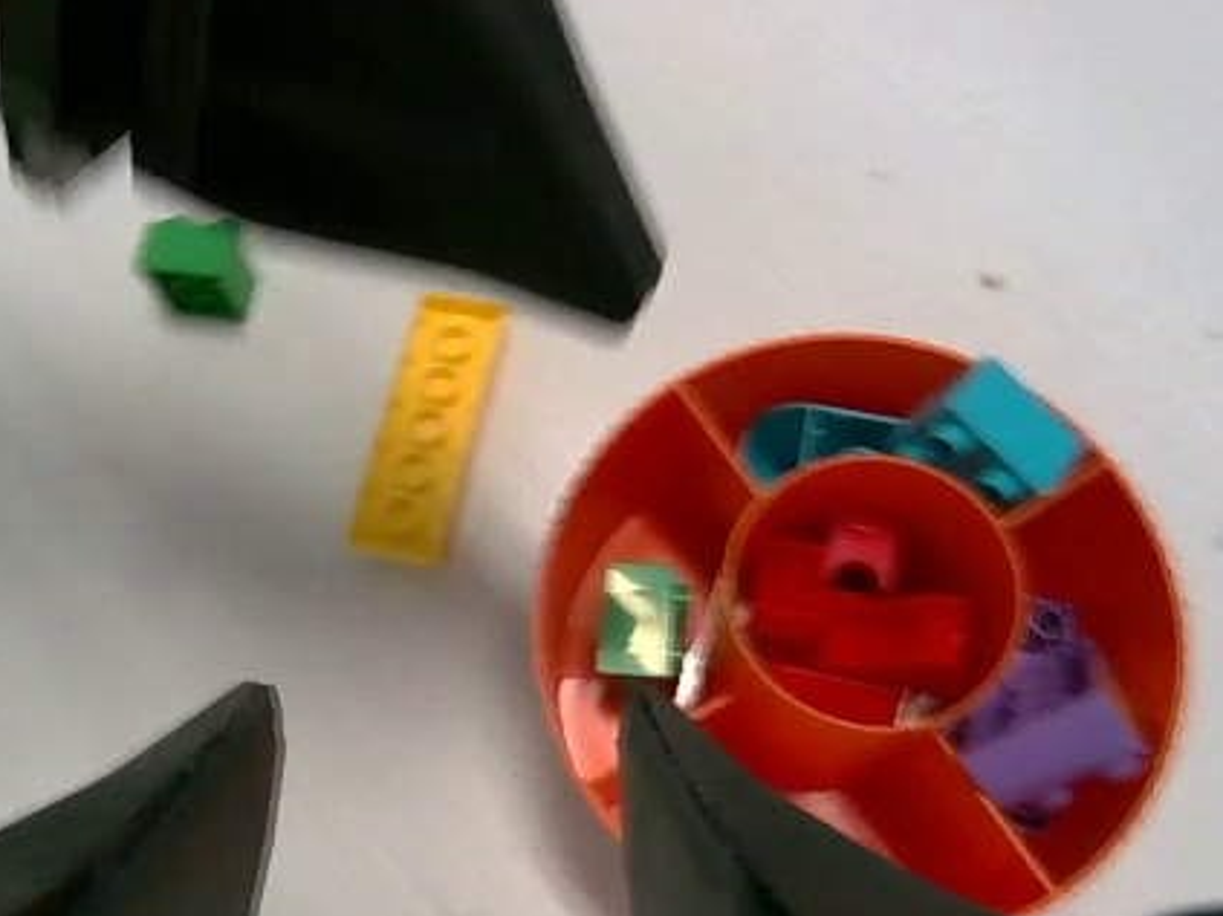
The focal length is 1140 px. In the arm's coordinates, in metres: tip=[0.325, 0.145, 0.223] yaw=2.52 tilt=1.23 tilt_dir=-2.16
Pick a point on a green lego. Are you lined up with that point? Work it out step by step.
Green lego: pixel (195, 264)
Spot straight below the gripper: (538, 871)
Offset right in the picture ~ -0.115 m
Offset up in the picture ~ 0.200 m
Picture right, in the arm's axes = (cos(yaw), sin(yaw)) = (cos(2.52), sin(2.52)) = (-0.813, 0.582)
Picture up, in the arm's axes = (-sin(yaw), cos(yaw)) = (-0.582, -0.813)
Move = offset right * picture right + offset up * picture up = -0.115 * (-0.813, 0.582) + 0.200 * (-0.582, -0.813) = (-0.023, -0.230) m
New position = tip + move = (0.325, 0.145) + (-0.023, -0.230) = (0.302, -0.085) m
Distance to move = sqrt((-0.023)**2 + (-0.230)**2) = 0.231 m
Lined up (within 0.02 m)? 0.231 >= 0.02, so no
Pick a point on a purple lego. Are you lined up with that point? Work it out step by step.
Purple lego: pixel (1050, 729)
Spot straight below the gripper: (538, 871)
Offset right in the picture ~ 0.113 m
Offset up in the picture ~ 0.017 m
Picture right, in the arm's axes = (cos(yaw), sin(yaw)) = (cos(2.52), sin(2.52)) = (-0.813, 0.582)
Picture up, in the arm's axes = (-sin(yaw), cos(yaw)) = (-0.582, -0.813)
Move = offset right * picture right + offset up * picture up = 0.113 * (-0.813, 0.582) + 0.017 * (-0.582, -0.813) = (-0.102, 0.052) m
New position = tip + move = (0.325, 0.145) + (-0.102, 0.052) = (0.223, 0.197) m
Distance to move = sqrt((-0.102)**2 + 0.052**2) = 0.114 m
Lined up (within 0.02 m)? 0.114 >= 0.02, so no
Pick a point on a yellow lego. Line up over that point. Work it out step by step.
Yellow lego: pixel (400, 512)
Spot straight below the gripper: (538, 871)
Offset right in the picture ~ -0.044 m
Offset up in the picture ~ 0.115 m
Picture right, in the arm's axes = (cos(yaw), sin(yaw)) = (cos(2.52), sin(2.52)) = (-0.813, 0.582)
Picture up, in the arm's axes = (-sin(yaw), cos(yaw)) = (-0.582, -0.813)
Move = offset right * picture right + offset up * picture up = -0.044 * (-0.813, 0.582) + 0.115 * (-0.582, -0.813) = (-0.031, -0.119) m
New position = tip + move = (0.325, 0.145) + (-0.031, -0.119) = (0.294, 0.026) m
Distance to move = sqrt((-0.031)**2 + (-0.119)**2) = 0.123 m
Lined up before moving (within 0.02 m)? 0.123 >= 0.02, so no
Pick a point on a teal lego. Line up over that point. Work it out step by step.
Teal lego: pixel (987, 431)
Spot straight below the gripper: (538, 871)
Offset right in the picture ~ 0.112 m
Offset up in the picture ~ 0.090 m
Picture right, in the arm's axes = (cos(yaw), sin(yaw)) = (cos(2.52), sin(2.52)) = (-0.813, 0.582)
Picture up, in the arm's axes = (-sin(yaw), cos(yaw)) = (-0.582, -0.813)
Move = offset right * picture right + offset up * picture up = 0.112 * (-0.813, 0.582) + 0.090 * (-0.582, -0.813) = (-0.143, -0.008) m
New position = tip + move = (0.325, 0.145) + (-0.143, -0.008) = (0.182, 0.137) m
Distance to move = sqrt((-0.143)**2 + (-0.008)**2) = 0.143 m
Lined up before moving (within 0.02 m)? 0.143 >= 0.02, so no
